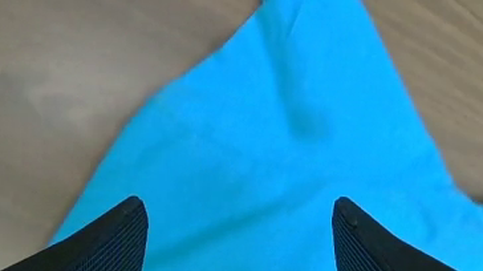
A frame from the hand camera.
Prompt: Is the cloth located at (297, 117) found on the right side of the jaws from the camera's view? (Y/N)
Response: Y

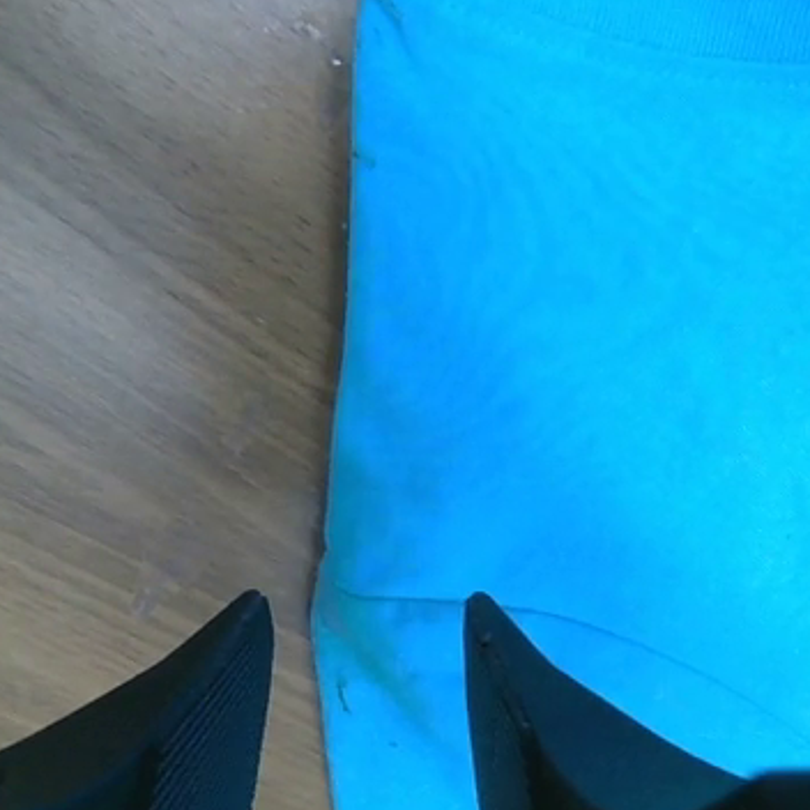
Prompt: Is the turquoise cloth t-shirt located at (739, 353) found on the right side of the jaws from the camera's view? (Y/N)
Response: Y

